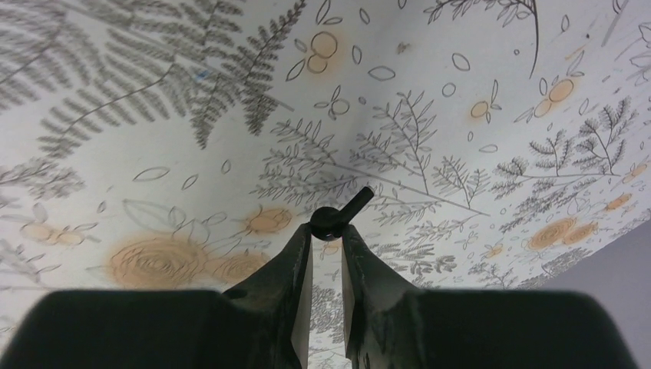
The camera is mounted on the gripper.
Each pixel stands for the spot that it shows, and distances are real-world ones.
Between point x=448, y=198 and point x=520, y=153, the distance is 0.044 m.
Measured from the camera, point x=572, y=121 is 0.168 m away.
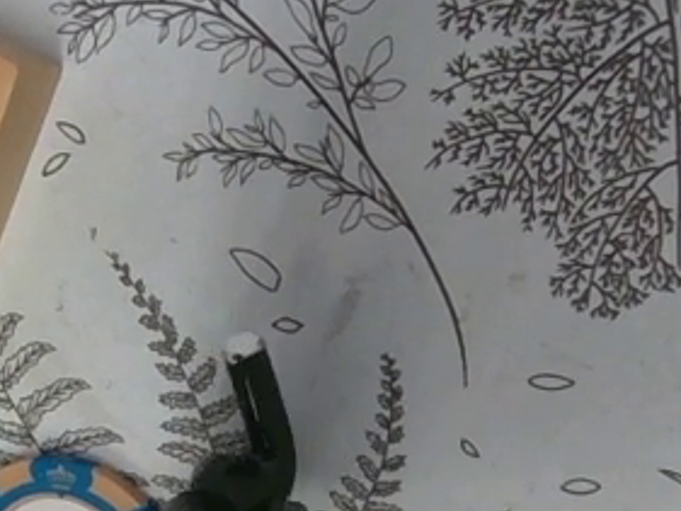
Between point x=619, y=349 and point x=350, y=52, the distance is 0.053 m.
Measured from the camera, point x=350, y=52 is 0.144 m away.
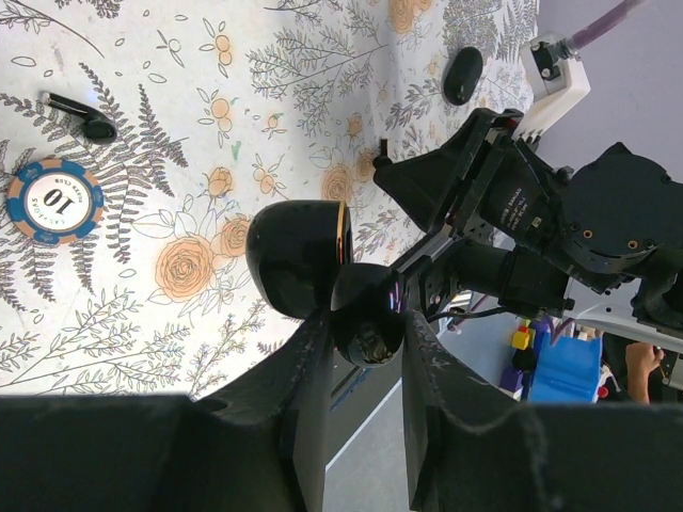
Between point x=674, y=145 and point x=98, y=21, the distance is 0.740 m.
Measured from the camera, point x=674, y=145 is 0.642 m away.
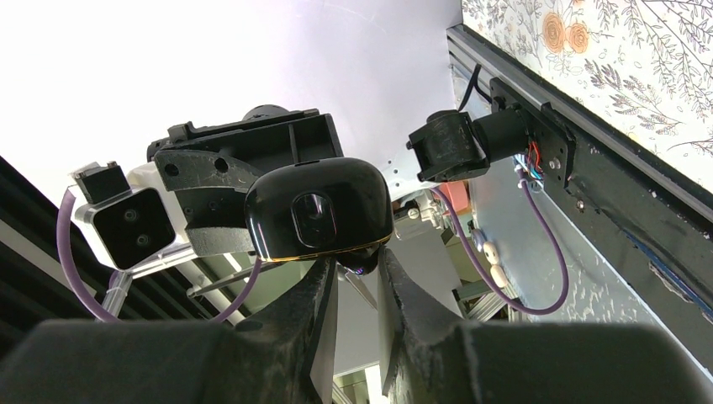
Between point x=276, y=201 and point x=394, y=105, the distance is 0.691 m.
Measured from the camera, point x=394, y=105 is 0.775 m away.
